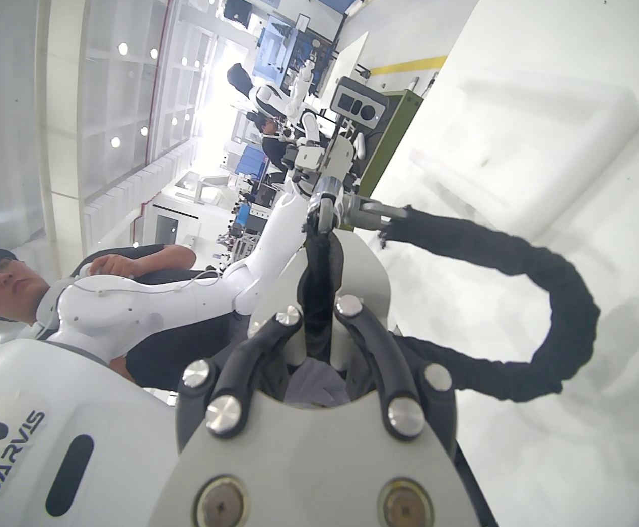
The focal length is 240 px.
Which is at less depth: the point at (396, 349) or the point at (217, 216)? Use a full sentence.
Of the point at (396, 349) and the point at (217, 216), the lower depth value goes to the point at (396, 349).
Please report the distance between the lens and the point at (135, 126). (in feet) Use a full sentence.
Seen from the camera, the point at (135, 126) lies at a depth of 15.8 ft.
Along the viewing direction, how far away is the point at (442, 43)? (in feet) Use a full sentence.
The camera sees the point at (442, 43) at a depth of 5.8 ft.
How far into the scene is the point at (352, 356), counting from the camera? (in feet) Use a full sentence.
The point at (352, 356) has a depth from the camera of 0.3 ft.
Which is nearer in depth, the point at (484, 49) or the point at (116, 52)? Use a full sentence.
Between the point at (484, 49) and the point at (116, 52), the one closer to the camera is the point at (484, 49).
